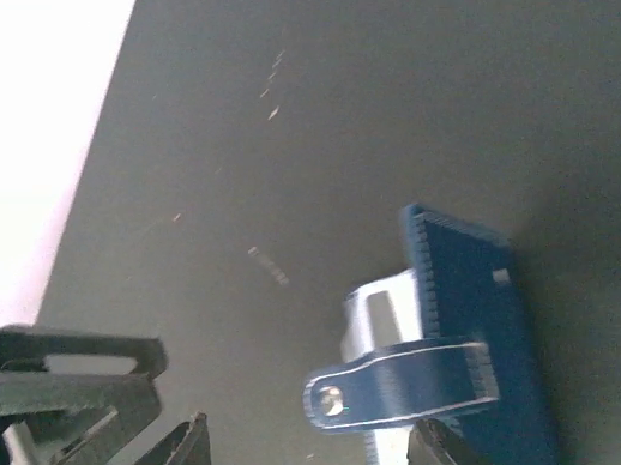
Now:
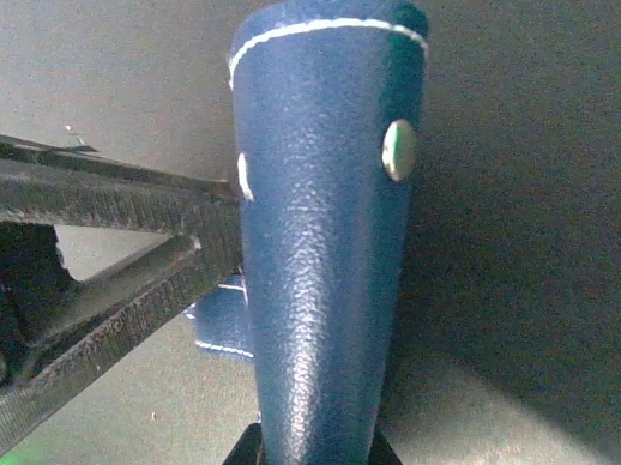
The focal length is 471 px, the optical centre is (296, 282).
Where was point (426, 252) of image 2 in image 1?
[536, 322]
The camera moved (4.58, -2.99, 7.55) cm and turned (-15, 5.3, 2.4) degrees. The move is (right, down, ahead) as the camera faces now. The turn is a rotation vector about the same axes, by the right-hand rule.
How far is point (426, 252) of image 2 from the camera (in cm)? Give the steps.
In image 1: (536, 322)
Lens distortion: small
With the camera's turn undone = (536, 322) rotated by (15, -5.3, -2.4) degrees = (485, 190)
Parallax in y = 190 - 252 = -62 px
Pixels from centre = 190 - 282 = -92 px
Depth = (focal length * move down - pixels from centre * move ahead) / parallax = (471 * (-2.99) - (-92) * 7.55) / (-62) = (-1408.29 - (-694.6)) / (-62) = -713.69 / (-62) = 11.5 cm
